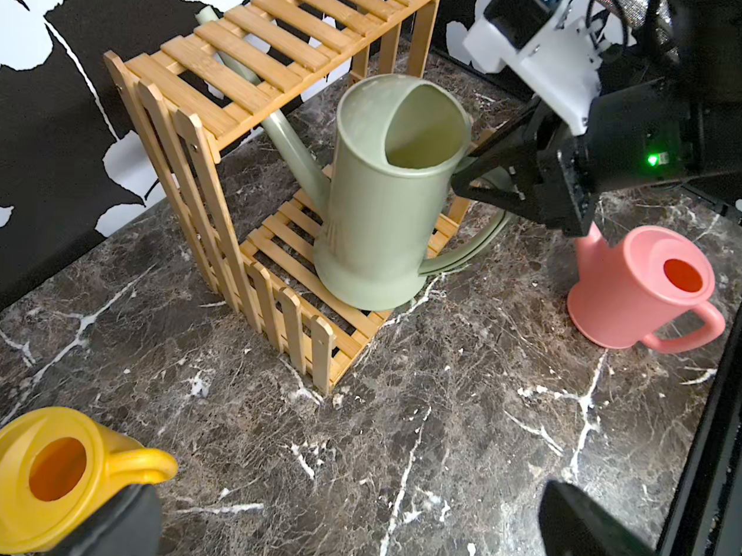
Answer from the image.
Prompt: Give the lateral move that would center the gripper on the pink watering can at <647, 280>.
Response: Just about 31.3cm to the right.

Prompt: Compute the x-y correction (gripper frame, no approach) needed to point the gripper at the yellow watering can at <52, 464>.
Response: Move 23.2cm to the left and 17.8cm down.

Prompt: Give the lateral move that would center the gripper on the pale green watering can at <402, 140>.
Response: Just about 5.2cm to the right.

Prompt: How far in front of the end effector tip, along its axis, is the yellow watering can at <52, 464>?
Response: 15.4cm in the pointing direction.

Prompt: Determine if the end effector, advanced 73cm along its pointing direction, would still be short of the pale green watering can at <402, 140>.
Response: no

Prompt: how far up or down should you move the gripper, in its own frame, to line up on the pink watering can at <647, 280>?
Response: Move the gripper 10.3cm down.

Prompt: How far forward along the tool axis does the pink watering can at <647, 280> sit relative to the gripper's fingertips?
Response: 30.5cm more.

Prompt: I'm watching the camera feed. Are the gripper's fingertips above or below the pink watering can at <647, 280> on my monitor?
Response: The gripper's fingertips appear below the pink watering can at <647, 280> in the shot.

